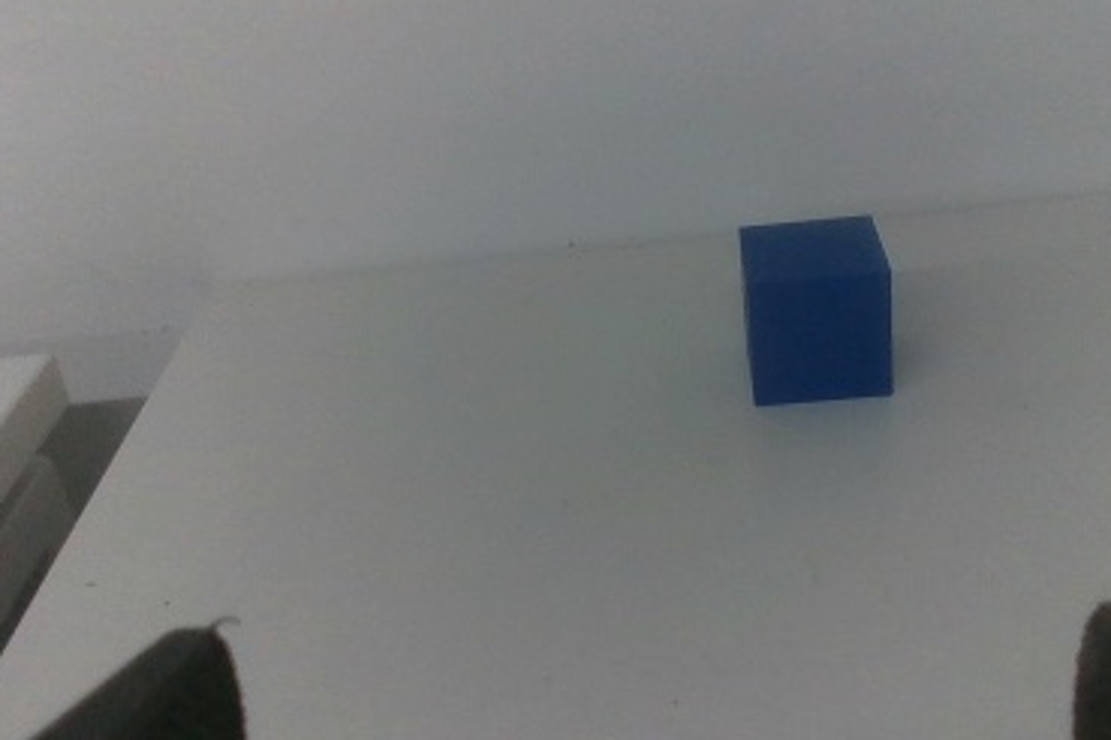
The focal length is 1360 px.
1. Do you know how wide the blue cube at pixel (811, 263) is, in centimeters?
5.0 centimeters
